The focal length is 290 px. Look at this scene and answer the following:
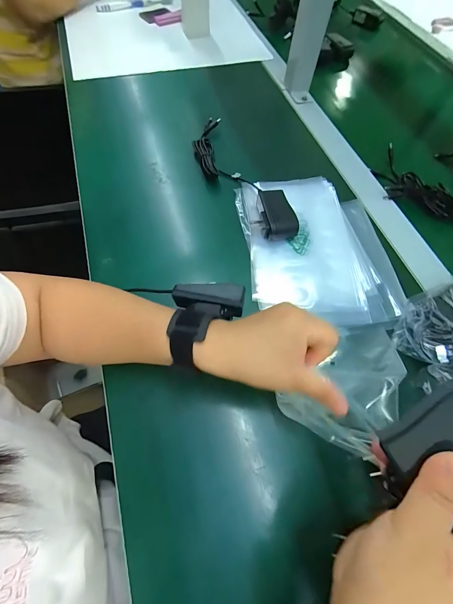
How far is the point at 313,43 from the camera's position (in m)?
0.494

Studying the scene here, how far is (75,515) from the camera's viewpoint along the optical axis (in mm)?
227

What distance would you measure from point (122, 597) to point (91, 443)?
6.25 inches

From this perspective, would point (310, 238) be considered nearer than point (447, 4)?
Yes

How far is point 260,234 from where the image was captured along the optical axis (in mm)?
394

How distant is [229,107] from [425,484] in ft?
2.387

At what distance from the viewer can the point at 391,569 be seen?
16.1cm

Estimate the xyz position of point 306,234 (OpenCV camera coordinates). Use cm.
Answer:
(11.2, -9.7, 40.5)

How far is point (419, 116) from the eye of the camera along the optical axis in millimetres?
781

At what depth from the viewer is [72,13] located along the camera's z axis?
0.633 meters

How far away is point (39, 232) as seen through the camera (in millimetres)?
554

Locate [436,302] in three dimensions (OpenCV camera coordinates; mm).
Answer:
(235, -1, 329)

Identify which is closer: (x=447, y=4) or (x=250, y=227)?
(x=250, y=227)

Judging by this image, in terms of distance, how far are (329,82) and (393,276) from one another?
23.95 inches

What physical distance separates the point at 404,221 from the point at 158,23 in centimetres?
71.0

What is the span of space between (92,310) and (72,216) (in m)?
0.367

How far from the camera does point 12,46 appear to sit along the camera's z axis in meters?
0.699

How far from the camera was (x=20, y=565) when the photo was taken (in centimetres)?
18.0

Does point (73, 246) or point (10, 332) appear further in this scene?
point (73, 246)

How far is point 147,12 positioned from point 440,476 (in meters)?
1.013

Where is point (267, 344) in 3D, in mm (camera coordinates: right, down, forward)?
(33, 32, 235)

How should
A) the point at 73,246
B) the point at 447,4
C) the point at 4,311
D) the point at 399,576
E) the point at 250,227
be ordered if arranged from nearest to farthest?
the point at 399,576 → the point at 4,311 → the point at 250,227 → the point at 73,246 → the point at 447,4

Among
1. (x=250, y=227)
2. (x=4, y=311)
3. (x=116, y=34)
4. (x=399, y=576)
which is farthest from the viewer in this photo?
(x=116, y=34)
